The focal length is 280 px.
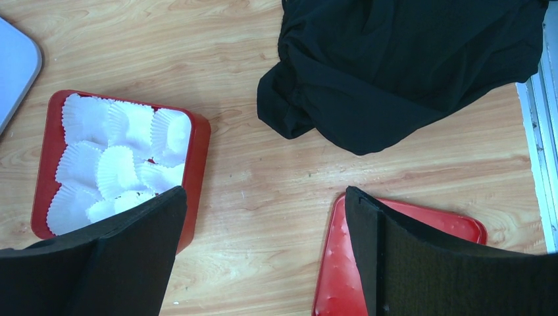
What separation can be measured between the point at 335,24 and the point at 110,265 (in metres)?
0.298

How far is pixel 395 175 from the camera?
0.359 metres

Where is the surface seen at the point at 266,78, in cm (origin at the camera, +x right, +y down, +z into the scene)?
(-1.3, -9.8, 35.7)

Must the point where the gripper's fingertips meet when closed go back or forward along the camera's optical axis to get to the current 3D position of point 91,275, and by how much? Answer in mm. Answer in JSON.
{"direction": "back", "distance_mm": 77}

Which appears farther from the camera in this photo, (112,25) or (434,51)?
(112,25)

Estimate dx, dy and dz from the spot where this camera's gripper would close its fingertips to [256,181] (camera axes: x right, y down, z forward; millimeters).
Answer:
(-21, 14, 225)

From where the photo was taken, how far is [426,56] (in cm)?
30.9

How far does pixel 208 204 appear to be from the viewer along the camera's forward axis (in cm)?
38.0

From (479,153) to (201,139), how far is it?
0.346 metres

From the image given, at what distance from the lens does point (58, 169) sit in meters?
0.362

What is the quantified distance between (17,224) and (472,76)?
0.630m

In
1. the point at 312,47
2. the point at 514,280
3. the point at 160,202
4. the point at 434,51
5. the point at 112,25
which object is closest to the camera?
the point at 514,280

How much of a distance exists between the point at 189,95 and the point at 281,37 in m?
0.150

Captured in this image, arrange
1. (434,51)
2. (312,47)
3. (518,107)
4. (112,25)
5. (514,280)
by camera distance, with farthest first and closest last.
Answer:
(112,25) > (518,107) > (434,51) > (312,47) > (514,280)

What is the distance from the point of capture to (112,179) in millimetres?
363

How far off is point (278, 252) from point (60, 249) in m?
0.328

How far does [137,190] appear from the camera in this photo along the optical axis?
1.200ft

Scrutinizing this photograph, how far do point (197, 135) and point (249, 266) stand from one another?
187mm

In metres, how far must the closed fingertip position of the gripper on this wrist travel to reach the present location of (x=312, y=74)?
0.174

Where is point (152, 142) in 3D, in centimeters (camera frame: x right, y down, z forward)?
(-15.7, -1.7, 35.7)

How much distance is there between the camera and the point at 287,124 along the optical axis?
344 mm

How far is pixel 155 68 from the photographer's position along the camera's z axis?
0.383 metres

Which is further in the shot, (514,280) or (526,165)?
(526,165)

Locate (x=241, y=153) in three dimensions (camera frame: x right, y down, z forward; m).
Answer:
(-0.047, -0.003, 0.375)

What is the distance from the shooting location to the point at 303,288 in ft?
1.218

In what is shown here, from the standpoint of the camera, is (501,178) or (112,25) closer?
(501,178)

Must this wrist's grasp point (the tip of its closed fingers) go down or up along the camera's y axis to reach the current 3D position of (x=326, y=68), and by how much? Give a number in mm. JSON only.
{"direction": "up", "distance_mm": 107}
